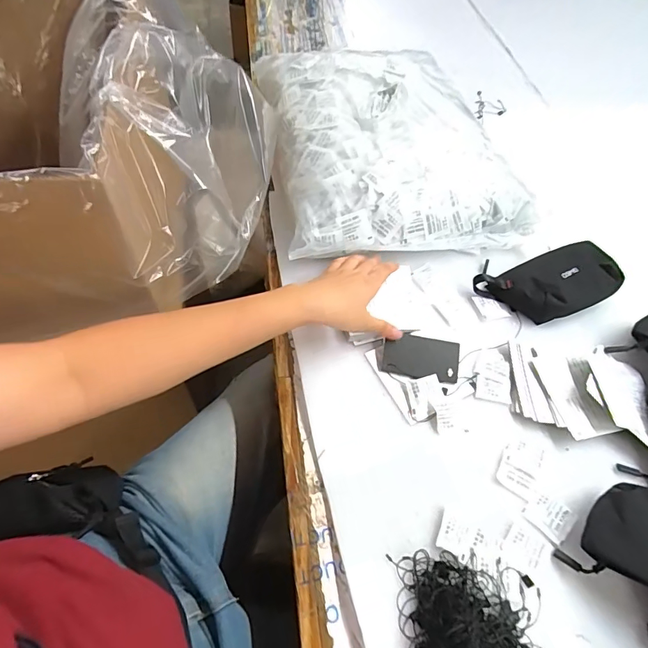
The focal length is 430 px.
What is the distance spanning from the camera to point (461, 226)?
591 mm

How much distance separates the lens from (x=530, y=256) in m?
0.625

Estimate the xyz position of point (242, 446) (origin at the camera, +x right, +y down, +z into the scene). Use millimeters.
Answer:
(-100, 151, 528)

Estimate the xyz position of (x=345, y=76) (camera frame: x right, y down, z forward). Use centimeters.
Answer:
(3.4, -39.8, 68.5)

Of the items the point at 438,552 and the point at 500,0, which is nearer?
the point at 438,552

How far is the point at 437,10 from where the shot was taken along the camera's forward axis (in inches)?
53.54

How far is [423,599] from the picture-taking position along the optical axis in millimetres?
372

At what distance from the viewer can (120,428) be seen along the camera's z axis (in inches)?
27.31

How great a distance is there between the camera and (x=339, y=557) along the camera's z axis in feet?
1.299

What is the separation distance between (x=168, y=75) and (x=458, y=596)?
2.047ft

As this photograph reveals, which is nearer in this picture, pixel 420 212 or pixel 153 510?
pixel 153 510

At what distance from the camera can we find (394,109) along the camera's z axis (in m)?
0.624

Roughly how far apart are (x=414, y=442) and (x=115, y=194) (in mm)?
421

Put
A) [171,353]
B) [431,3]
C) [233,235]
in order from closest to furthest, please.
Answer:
1. [171,353]
2. [233,235]
3. [431,3]

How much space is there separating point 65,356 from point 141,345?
0.055 meters

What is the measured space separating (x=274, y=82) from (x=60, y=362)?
59.8cm

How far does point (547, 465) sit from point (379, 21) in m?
1.426

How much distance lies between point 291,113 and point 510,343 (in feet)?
1.522

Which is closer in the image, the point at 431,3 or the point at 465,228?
the point at 465,228

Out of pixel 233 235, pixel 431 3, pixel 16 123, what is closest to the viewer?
pixel 233 235

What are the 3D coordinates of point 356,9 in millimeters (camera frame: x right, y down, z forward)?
(100, -970, 1316)

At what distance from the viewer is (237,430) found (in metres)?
0.537

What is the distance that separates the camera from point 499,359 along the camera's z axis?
20.71 inches
